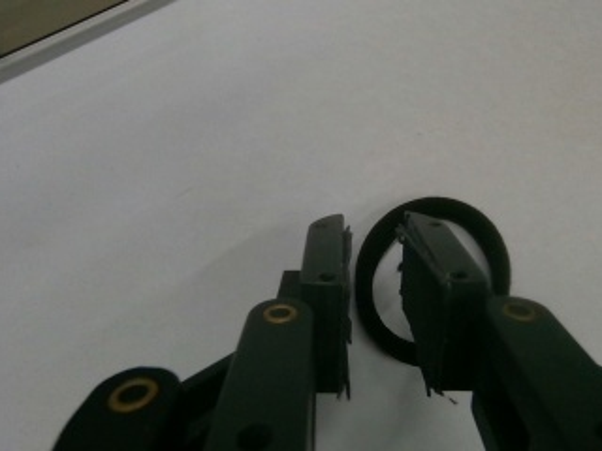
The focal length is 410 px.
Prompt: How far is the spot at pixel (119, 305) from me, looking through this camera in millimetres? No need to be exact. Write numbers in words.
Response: one hundred thirteen millimetres

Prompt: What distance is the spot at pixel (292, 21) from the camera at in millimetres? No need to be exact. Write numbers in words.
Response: one hundred sixty millimetres

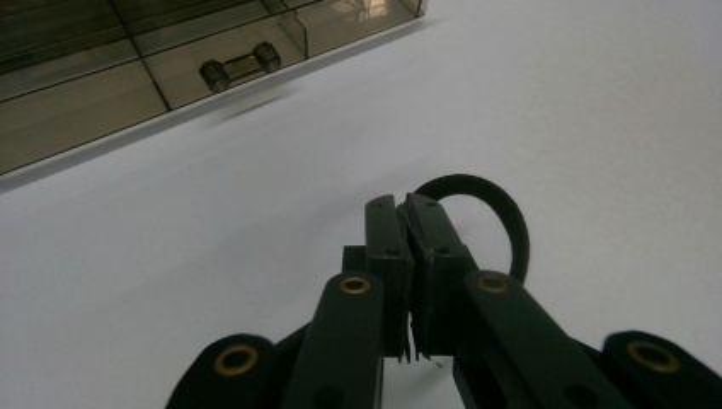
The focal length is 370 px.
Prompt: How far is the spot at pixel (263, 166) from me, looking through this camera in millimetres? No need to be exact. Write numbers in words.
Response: one hundred sixty-three millimetres

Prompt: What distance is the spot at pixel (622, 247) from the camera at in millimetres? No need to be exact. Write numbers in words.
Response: one hundred sixty-two millimetres

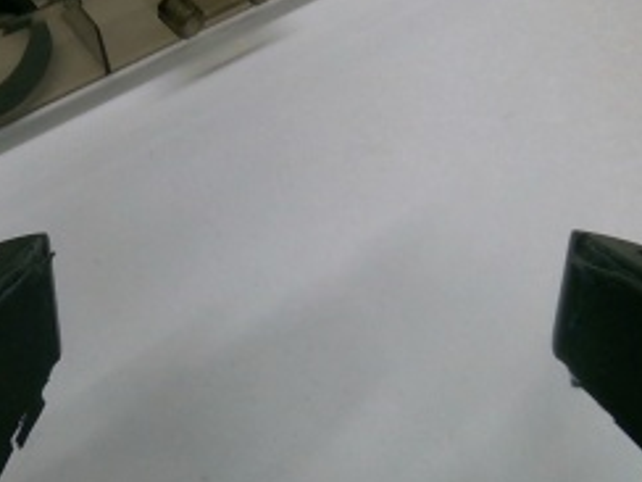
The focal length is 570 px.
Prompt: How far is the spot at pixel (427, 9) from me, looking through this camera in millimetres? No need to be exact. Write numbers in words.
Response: one hundred ninety-seven millimetres

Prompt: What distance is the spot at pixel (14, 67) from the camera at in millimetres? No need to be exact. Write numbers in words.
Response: one hundred thirty-five millimetres

